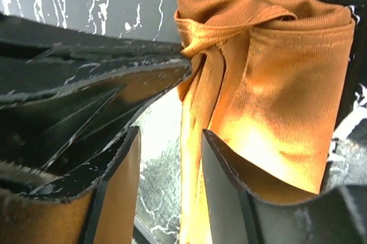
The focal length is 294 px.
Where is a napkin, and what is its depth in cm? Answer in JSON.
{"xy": [265, 100], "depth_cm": 14.1}
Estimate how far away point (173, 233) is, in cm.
27.4
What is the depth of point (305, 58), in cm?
11.8
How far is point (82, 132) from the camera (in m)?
0.136
